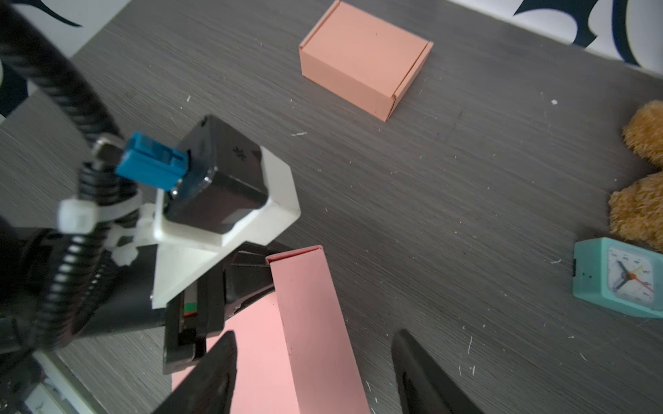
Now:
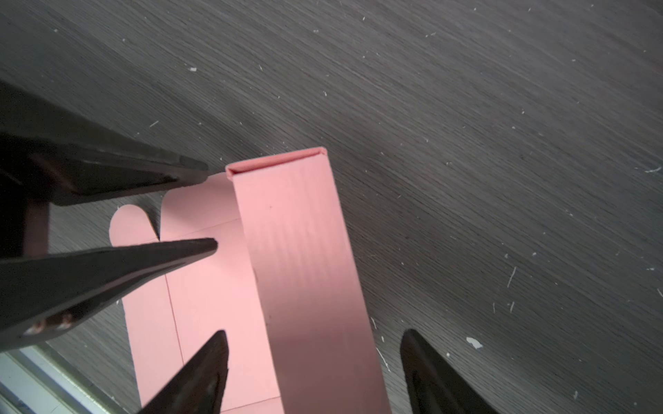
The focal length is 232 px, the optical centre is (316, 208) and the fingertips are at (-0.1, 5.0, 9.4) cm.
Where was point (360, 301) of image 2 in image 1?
[351, 351]
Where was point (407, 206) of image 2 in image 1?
[387, 289]
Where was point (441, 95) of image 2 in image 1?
[404, 211]
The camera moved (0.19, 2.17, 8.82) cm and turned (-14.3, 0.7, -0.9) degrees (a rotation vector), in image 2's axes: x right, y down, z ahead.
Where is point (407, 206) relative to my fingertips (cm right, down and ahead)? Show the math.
Same point in image 1: (387, 289)
Lens distortion: small
Corrected for the turn = (387, 289) rotated by (14.3, -0.7, 0.9) degrees = (379, 229)
Shift in x = 379 - 407 = -28 px
Pixels from centre = 379 - 316 = 63 px
Depth = (focal length * move right - pixels from centre * move ahead) / shift = (232 * 0.19 - 63 * 8.82) / (-28) = (44.08 - 555.66) / (-28) = -511.58 / (-28) = 18.3 cm
Right of the camera = (x - centre x) * depth / focal length = (407 - 316) * 18.3 / 232 = 7.2 cm
Down from the camera = (y - centre y) * depth / focal length = (206 - 208) * 18.3 / 232 = -0.2 cm
From the fingertips = (right, down, depth) - fingertips = (7.2, -0.2, 18.3) - (-0.1, 5.0, 9.4) = (7.3, -5.2, 8.9) cm
Between the fingers? no
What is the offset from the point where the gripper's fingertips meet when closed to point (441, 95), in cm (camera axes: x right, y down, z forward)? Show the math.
Same point in image 1: (404, 211)
Lens distortion: small, but non-square pixels can throw off triangulation
Depth ~ 19.4 cm
Right of the camera ~ 10.5 cm
Down from the camera ~ -8.9 cm
From the fingertips = (right, down, depth) - fingertips = (10.5, -8.9, 19.4) - (-0.1, 5.0, 9.4) = (10.6, -13.9, 10.0) cm
Between the fingers? no
